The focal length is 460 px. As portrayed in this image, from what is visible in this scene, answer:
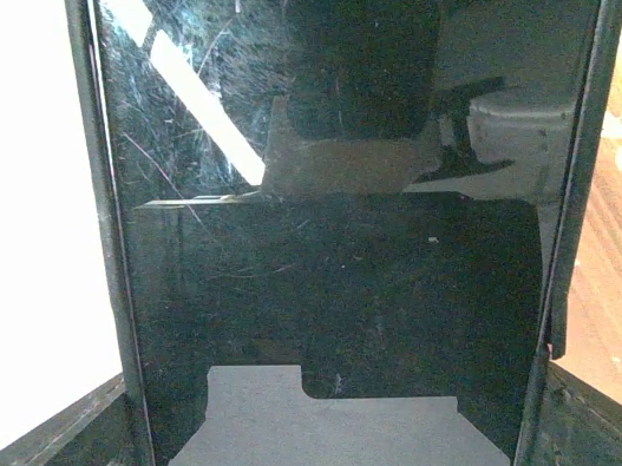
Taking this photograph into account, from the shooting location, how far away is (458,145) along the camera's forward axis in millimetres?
65

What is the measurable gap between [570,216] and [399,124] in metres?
0.03

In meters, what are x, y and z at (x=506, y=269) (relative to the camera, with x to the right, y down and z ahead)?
(0.031, 0.006, 0.071)

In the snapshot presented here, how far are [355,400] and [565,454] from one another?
0.107ft

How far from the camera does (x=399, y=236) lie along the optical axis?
6.9 centimetres

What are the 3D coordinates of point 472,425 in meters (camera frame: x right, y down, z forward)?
(0.028, 0.034, 0.079)

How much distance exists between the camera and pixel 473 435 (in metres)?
0.08

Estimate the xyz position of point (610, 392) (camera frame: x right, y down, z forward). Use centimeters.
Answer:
(13.8, 7.4, 20.5)

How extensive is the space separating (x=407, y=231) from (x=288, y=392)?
0.03 metres

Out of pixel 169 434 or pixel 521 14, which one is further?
pixel 169 434

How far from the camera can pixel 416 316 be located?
0.07 meters

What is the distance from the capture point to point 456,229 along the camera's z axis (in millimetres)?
69

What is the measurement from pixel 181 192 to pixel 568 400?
65mm

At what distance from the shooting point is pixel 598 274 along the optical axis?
186mm

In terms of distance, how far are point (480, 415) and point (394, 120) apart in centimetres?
5.3

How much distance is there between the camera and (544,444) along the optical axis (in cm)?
7.2

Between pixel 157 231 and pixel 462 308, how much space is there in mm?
49

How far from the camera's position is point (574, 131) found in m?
0.06

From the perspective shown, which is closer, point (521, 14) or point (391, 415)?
point (521, 14)

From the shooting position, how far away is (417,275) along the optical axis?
0.07 metres
